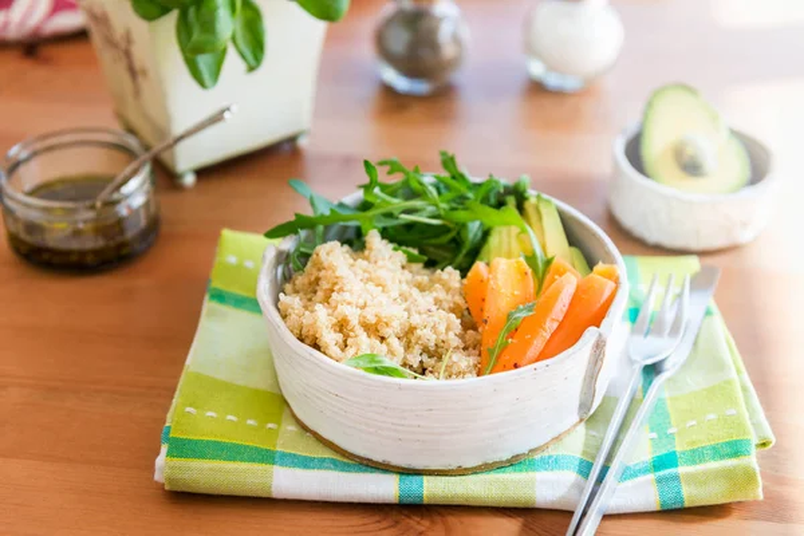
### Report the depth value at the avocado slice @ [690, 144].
31.1 inches.

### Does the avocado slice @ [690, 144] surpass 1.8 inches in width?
Yes.

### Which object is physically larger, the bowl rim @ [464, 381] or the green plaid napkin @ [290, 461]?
The green plaid napkin.

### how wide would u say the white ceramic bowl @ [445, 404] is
5.6 inches.

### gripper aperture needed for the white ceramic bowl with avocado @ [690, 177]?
3.7 inches.

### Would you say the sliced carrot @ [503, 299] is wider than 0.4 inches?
Yes.

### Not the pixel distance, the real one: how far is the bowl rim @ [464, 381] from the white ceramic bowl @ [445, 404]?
0.6 inches.

